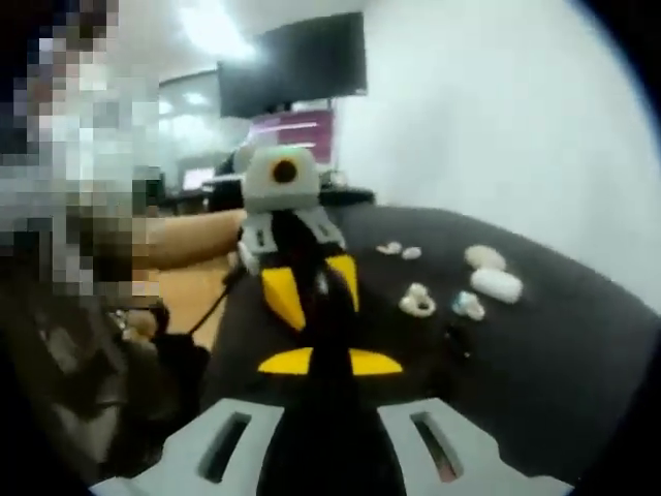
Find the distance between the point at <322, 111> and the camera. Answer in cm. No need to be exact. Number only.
65

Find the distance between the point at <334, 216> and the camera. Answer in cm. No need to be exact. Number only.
52

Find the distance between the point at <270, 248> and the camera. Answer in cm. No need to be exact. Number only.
17

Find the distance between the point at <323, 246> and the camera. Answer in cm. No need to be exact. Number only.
18

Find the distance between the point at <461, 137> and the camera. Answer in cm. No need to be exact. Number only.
61

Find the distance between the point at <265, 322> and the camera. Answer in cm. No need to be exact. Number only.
15

